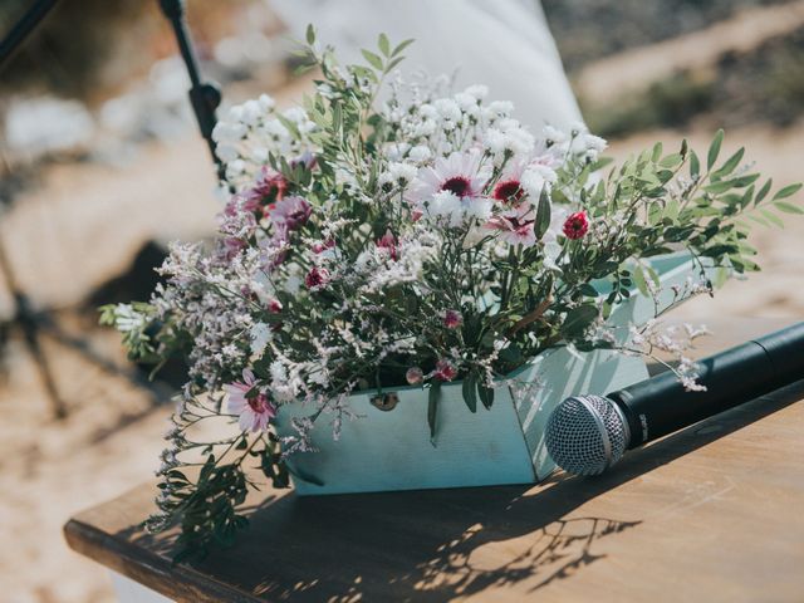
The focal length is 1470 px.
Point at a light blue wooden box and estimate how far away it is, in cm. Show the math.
Pixel: (469, 431)
Endpoints: (299, 491), (691, 269)
Size in the image = √((691 - 299)² + (491 - 269)²) = 450 px
Physical size ≈ 29.1 cm
Depth = focal length · physical size / size in the image = 1470 · 29.1 / 450 = 95.1 cm
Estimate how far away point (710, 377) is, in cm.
93.5
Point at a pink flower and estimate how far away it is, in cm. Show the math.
Pixel: (450, 177)
Endpoints: (413, 189), (479, 168)
Size in the image = √((479 - 413)² + (189 - 168)²) = 69 px
Physical size ≈ 4.1 cm
Depth = focal length · physical size / size in the image = 1470 · 4.1 / 69 = 87.3 cm
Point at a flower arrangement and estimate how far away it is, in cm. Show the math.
Pixel: (408, 264)
Endpoints: (137, 359), (740, 153)
Size in the image = √((740 - 137)² + (359 - 153)²) = 637 px
Physical size ≈ 40.8 cm
Depth = focal length · physical size / size in the image = 1470 · 40.8 / 637 = 94.2 cm
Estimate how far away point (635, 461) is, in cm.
92.9
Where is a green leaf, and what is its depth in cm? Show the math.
Pixel: (434, 408)
Endpoints: (431, 442), (435, 380)
Size in the image = √((435 - 431)² + (442 - 380)²) = 62 px
Physical size ≈ 3.9 cm
Depth = focal length · physical size / size in the image = 1470 · 3.9 / 62 = 92.5 cm
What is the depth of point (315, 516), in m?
0.974
